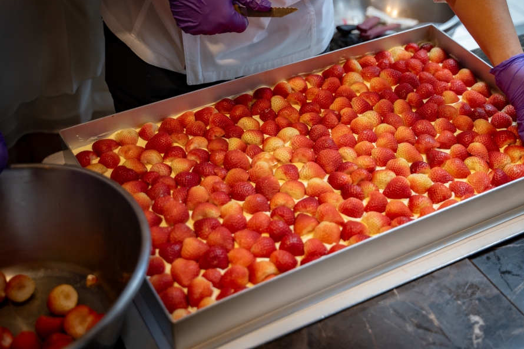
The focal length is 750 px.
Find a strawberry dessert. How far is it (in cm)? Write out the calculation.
Pixel: (312, 168)
Opposite edges: (144, 210), (514, 111)
Span in pixels = sqrt((514 - 144)^2 + (210 - 111)^2) = 383 px
Physical span: about 55.4 cm
Distance = focal length * physical span / span in pixels = 750 * 55.4 / 383 = 108.5 cm
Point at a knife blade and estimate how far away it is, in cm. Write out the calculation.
Pixel: (264, 13)
Opposite edges: (236, 10), (296, 10)
Span in pixels = 296 - 236 = 60 px
Physical span: about 9.1 cm
Distance = focal length * physical span / span in pixels = 750 * 9.1 / 60 = 113.8 cm
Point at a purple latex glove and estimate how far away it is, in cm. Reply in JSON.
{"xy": [211, 2], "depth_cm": 106.9}
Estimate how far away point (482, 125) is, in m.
1.150
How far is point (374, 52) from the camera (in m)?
1.330
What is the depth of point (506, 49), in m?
1.182
